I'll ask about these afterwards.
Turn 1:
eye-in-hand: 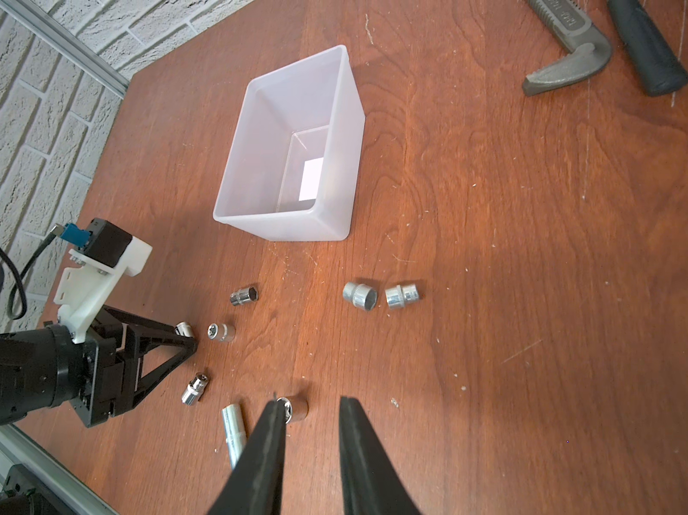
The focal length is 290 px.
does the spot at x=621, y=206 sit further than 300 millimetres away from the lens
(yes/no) no
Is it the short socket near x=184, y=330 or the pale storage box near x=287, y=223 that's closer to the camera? The closer one is the pale storage box.
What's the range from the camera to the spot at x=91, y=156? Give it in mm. Depth: 659 millimetres.
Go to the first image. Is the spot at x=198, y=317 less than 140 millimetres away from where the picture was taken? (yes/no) no
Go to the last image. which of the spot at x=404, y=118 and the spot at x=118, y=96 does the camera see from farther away The spot at x=118, y=96 is farther.
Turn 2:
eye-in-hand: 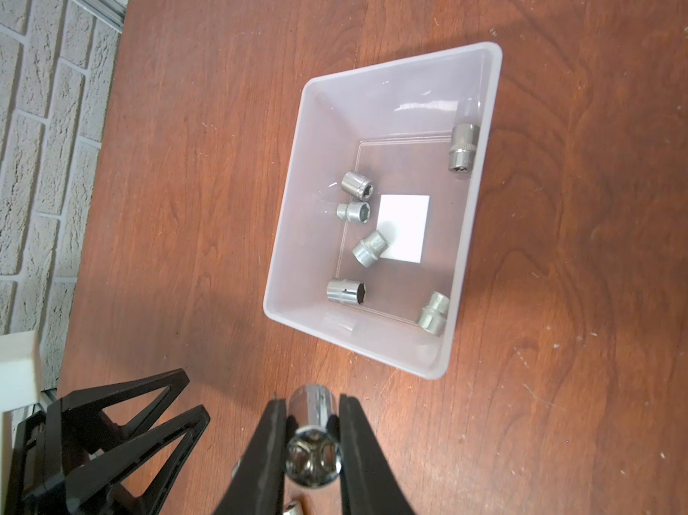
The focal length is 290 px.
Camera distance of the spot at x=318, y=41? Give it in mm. Approximately 283 millimetres.
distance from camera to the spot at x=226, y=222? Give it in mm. Roughly 321 millimetres.
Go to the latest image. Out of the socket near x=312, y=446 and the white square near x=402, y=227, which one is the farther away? My answer is the white square.
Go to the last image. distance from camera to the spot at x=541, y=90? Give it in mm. 190 millimetres, roughly.
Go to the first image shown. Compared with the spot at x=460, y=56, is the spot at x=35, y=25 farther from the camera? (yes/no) yes
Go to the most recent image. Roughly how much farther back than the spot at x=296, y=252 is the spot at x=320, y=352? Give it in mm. 47 millimetres.
